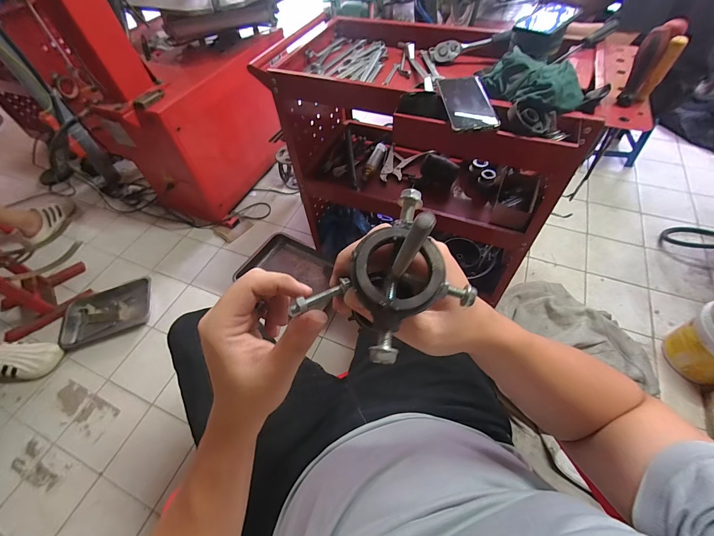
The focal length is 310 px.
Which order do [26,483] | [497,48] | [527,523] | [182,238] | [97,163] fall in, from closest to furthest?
[527,523], [497,48], [26,483], [182,238], [97,163]

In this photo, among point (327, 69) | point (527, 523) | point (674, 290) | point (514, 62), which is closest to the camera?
point (527, 523)

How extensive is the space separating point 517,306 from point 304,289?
97.7 centimetres

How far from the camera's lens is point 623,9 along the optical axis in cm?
90.7

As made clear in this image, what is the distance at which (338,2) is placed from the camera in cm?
215.3

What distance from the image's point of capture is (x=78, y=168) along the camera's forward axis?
147.8 cm

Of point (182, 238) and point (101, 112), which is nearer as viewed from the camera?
point (101, 112)

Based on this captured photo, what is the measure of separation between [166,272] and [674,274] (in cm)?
182.8

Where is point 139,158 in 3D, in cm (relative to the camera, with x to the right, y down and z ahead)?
(-82.9, -41.9, 118.5)

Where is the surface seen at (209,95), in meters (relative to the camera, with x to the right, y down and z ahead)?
(-0.616, -0.718, 1.297)

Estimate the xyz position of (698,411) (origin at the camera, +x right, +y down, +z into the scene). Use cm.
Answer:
(91.0, 38.2, 83.0)

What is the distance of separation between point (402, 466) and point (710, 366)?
1004mm

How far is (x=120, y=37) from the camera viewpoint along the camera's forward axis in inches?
34.41

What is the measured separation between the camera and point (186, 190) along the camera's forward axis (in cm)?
126.5

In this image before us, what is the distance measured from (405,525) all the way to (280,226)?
1214mm

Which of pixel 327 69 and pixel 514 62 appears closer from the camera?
pixel 514 62

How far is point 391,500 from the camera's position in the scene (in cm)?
27.5

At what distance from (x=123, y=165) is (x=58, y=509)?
4.518 feet

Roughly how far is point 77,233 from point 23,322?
1.316ft

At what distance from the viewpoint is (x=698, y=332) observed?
2.599ft

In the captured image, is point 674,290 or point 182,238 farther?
point 182,238

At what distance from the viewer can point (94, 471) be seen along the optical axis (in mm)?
851

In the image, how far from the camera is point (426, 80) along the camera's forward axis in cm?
65.4
